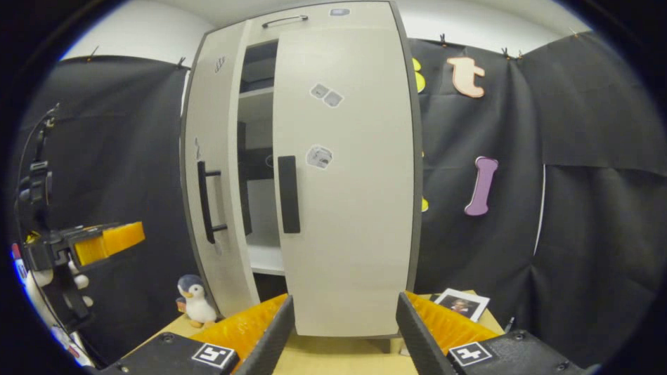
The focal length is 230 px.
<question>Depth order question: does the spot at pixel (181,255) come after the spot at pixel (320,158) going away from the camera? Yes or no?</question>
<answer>yes</answer>
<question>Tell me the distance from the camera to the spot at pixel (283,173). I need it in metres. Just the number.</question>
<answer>0.365</answer>
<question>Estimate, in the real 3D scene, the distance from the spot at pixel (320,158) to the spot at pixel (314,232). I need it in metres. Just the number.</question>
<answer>0.149</answer>
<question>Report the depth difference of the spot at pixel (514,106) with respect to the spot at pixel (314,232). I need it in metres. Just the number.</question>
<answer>0.358</answer>
